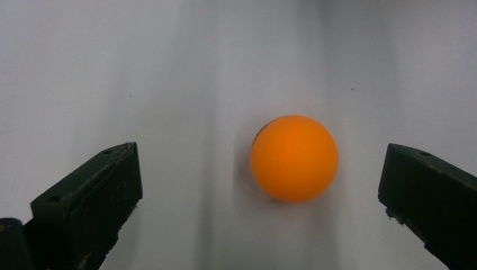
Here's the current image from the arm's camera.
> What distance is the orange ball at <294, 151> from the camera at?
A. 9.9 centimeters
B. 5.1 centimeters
A
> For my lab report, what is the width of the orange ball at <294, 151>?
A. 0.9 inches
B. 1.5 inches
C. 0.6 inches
B
